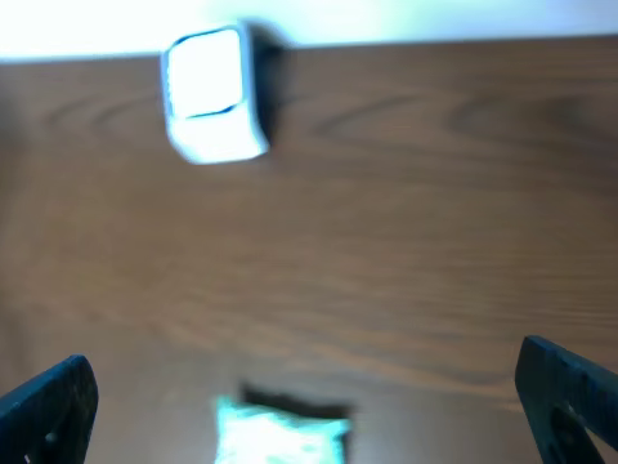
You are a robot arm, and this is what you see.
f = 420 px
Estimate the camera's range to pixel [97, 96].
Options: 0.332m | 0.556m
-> 0.556m
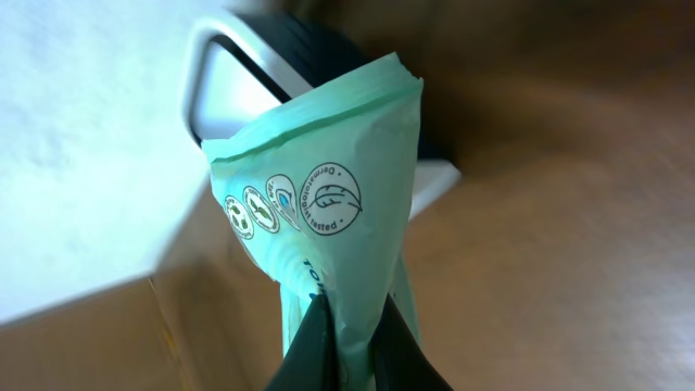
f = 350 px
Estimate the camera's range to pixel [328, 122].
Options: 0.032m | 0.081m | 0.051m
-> 0.081m
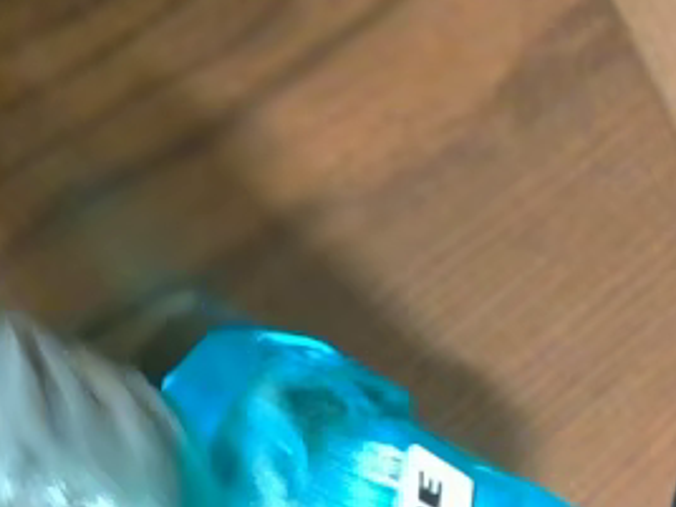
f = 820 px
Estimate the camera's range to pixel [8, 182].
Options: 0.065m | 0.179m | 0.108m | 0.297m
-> 0.179m
